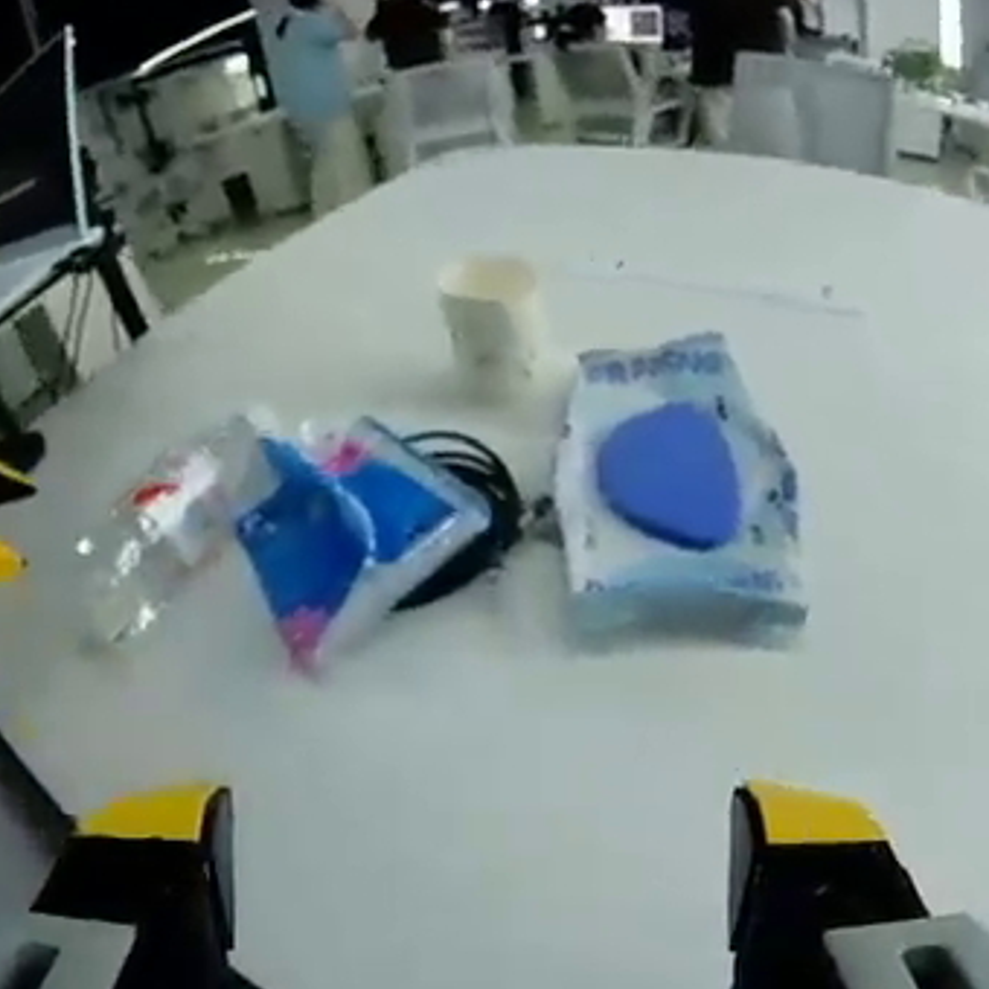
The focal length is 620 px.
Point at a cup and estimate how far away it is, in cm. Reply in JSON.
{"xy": [487, 289], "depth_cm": 37.7}
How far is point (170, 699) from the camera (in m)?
0.27
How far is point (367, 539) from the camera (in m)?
0.26
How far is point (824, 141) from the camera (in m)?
1.19
